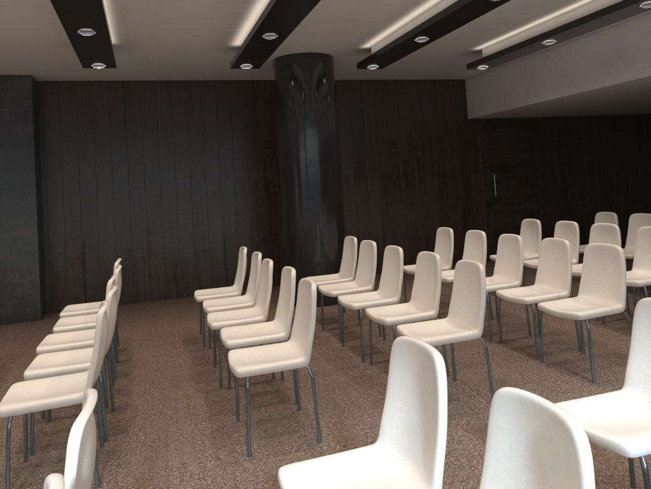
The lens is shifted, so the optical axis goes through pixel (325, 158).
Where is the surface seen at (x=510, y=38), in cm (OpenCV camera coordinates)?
(227, -147, 683)

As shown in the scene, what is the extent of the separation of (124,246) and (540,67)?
638cm

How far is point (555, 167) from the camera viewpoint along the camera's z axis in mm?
10175

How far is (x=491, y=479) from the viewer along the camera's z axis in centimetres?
159

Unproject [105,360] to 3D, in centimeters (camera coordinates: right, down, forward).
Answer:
(-204, 187, 518)

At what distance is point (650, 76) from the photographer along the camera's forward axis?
246 inches

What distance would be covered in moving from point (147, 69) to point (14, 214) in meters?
2.50

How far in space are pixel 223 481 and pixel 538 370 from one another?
2.49 metres

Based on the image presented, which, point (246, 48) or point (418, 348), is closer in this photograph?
point (418, 348)

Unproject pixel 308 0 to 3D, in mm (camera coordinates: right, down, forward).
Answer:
(-135, -1221, 4312)

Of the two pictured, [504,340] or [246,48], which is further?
[246,48]

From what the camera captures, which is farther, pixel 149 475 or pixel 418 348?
pixel 149 475

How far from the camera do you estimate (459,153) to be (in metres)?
9.58

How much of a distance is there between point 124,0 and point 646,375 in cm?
449

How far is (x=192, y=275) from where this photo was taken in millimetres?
8087

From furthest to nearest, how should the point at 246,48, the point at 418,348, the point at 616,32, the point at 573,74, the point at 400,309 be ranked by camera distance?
the point at 573,74 > the point at 616,32 > the point at 246,48 > the point at 400,309 > the point at 418,348

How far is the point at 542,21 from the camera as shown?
20.5ft

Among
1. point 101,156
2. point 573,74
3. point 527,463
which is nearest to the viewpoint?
point 527,463

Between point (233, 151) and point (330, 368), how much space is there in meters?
4.48

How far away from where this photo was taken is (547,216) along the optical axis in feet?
32.9

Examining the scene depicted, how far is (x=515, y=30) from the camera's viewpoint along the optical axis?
21.6 feet

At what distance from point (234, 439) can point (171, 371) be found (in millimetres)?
1563

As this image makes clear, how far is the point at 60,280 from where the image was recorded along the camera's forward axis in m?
7.55
